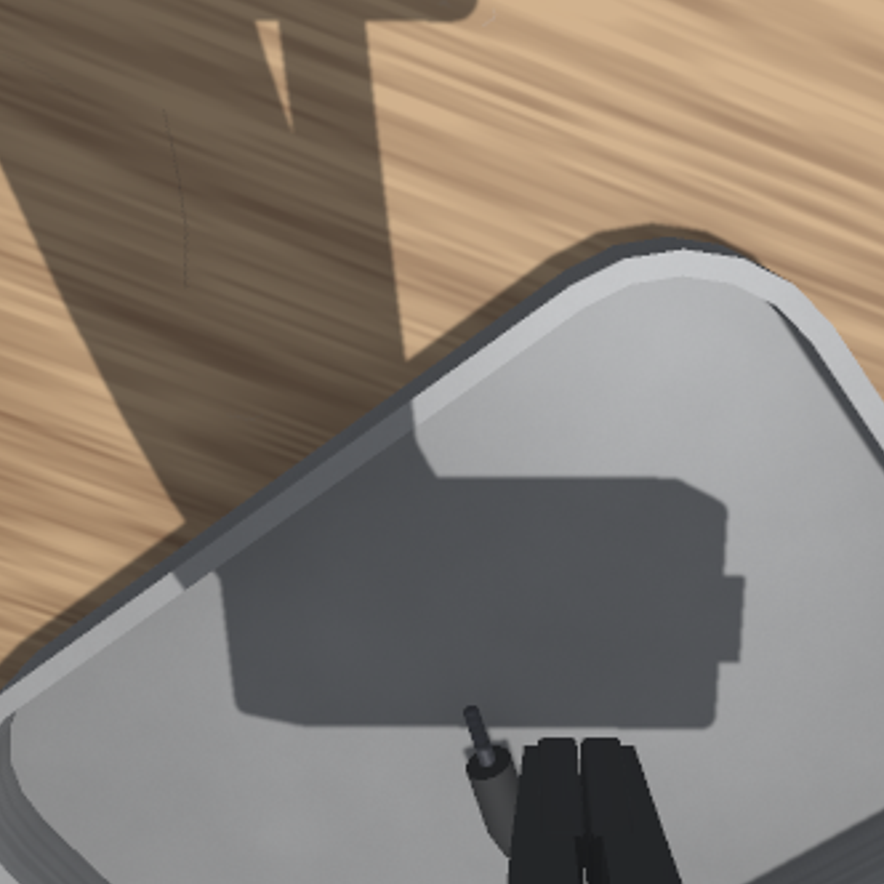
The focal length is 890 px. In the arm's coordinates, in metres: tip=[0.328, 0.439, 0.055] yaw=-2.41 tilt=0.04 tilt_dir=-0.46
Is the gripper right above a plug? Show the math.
Plug: pixel (491, 781)
Going straight down, the gripper lands at: (568, 645)
Gap right in the image ~ -0.017 m
Gap up in the image ~ -0.026 m
Image right, in the arm's axes = (cos(yaw), sin(yaw)) = (cos(-2.41), sin(-2.41)) = (-0.744, -0.668)
Image up, in the arm's axes = (-sin(yaw), cos(yaw)) = (0.668, -0.744)
Move = gap right * image right + gap up * image up = -0.017 * (-0.744, -0.668) + (-0.026) * (0.668, -0.744) = (-0.005, 0.031) m
Target = tip + move = (0.328, 0.439) + (-0.005, 0.031) = (0.323, 0.470) m
Length of the move = sqrt((-0.005)**2 + 0.031**2) = 0.031 m
Lined up (within 0.02 m)? 0.031 >= 0.02, so no
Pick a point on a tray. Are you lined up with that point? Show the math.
Tray: pixel (549, 597)
Going straight down, the gripper lands at: (568, 645)
Gap right in the image ~ -0.004 m
Gap up in the image ~ 0.012 m
Image right, in the arm's axes = (cos(yaw), sin(yaw)) = (cos(-2.41), sin(-2.41)) = (-0.744, -0.668)
Image up, in the arm's axes = (-sin(yaw), cos(yaw)) = (0.668, -0.744)
Move = gap right * image right + gap up * image up = -0.004 * (-0.744, -0.668) + 0.012 * (0.668, -0.744) = (0.011, -0.006) m
Target = tip + move = (0.328, 0.439) + (0.011, -0.006) = (0.339, 0.433) m
Length of the move = sqrt(0.011**2 + (-0.006)**2) = 0.013 m
Lined up (within 0.02 m)? 0.013 < 0.02, so yes
